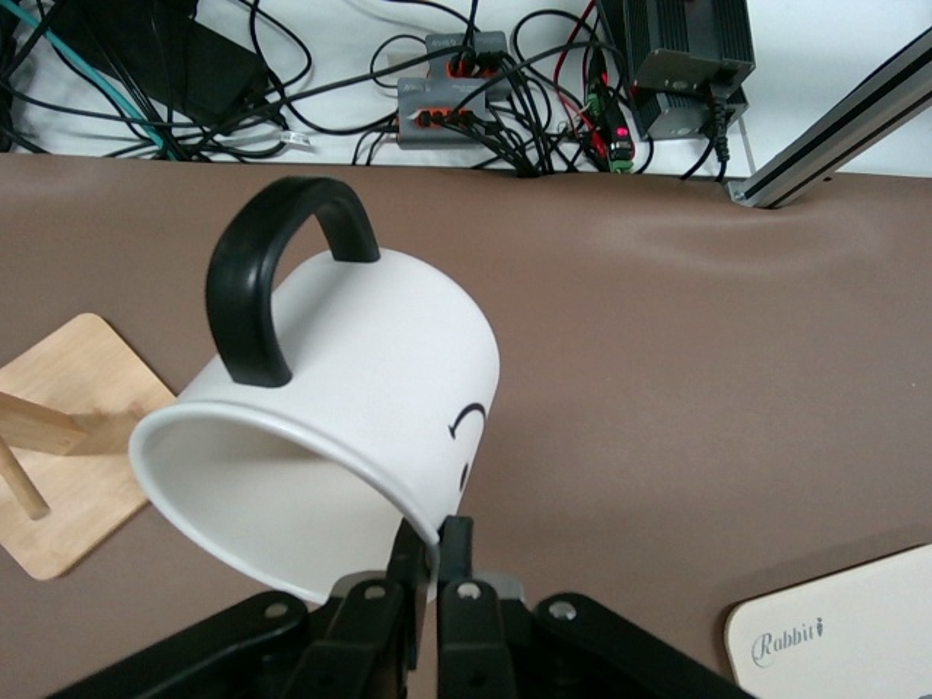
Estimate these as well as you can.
width of the cup	8 cm
the cup depth estimate	13 cm
length estimate for the cup	12 cm
